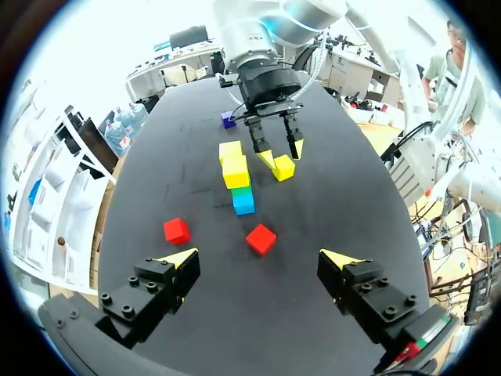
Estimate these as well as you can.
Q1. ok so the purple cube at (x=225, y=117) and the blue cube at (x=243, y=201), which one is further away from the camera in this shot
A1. The purple cube is further away.

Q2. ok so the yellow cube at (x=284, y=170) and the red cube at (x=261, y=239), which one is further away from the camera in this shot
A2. The yellow cube is further away.

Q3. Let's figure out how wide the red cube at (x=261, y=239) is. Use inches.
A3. My estimate is 1.3 in.

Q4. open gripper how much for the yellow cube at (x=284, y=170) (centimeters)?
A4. About 4.0 cm.

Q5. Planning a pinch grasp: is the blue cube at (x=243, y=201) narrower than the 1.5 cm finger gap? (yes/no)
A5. no

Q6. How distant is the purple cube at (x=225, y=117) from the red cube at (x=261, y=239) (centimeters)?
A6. That's roughly 29.7 cm.

